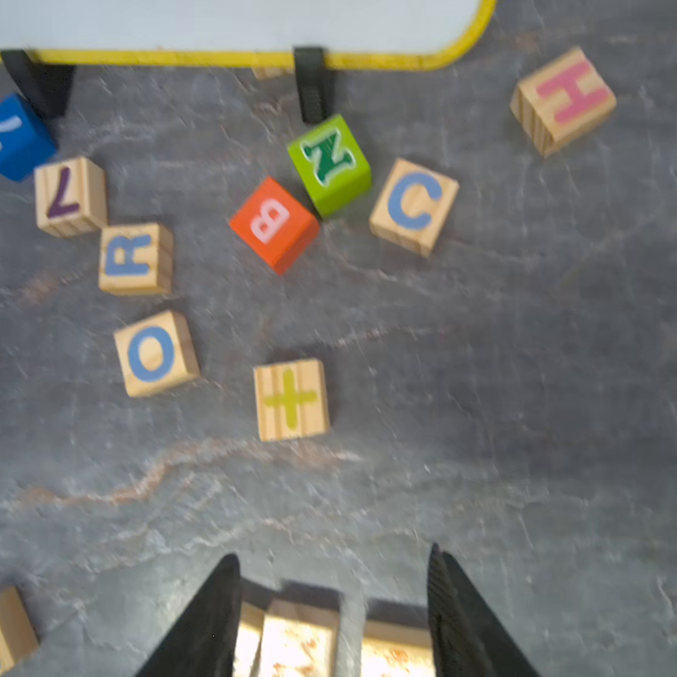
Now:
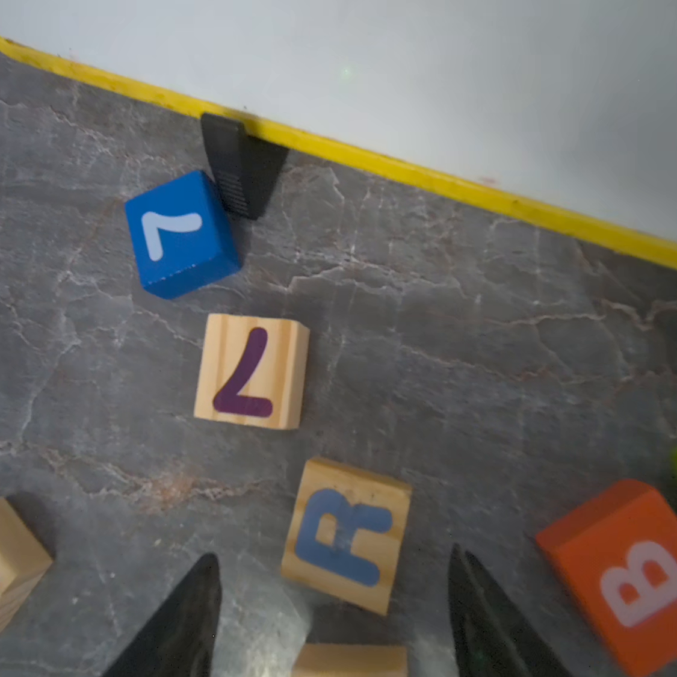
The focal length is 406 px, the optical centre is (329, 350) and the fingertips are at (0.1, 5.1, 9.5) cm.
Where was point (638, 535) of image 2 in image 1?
[264, 197]
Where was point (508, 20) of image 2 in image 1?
out of view
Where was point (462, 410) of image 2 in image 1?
[194, 186]
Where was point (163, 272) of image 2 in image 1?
[4, 156]
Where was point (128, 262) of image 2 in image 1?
out of view
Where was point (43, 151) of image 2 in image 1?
out of view
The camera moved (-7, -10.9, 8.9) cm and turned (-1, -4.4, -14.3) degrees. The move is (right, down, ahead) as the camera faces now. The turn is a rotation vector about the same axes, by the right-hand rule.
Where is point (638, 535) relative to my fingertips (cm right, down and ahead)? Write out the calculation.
Match in image 1: (264, 197)
Lens distortion: small, but non-square pixels can throw off triangulation
Depth: about 9.6 cm
Right of the camera: about 7.3 cm
Down from the camera: about 4.1 cm
From the fingertips = (right, down, depth) - fingertips = (7.3, 4.1, 9.6) - (0.1, 5.1, 9.5) = (7.2, -1.0, 0.1) cm
Would the fingertips close on that exact spot? no
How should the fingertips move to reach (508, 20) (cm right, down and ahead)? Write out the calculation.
Match in image 1: out of view, so can't triangulate
Depth: about 8.1 cm
Right of the camera: about 3.6 cm
Down from the camera: about -6.1 cm
From the fingertips = (right, down, depth) - fingertips = (3.6, -6.1, 8.1) - (0.1, 5.1, 9.5) = (3.5, -11.2, -1.4) cm
Would the fingertips close on that exact spot? no
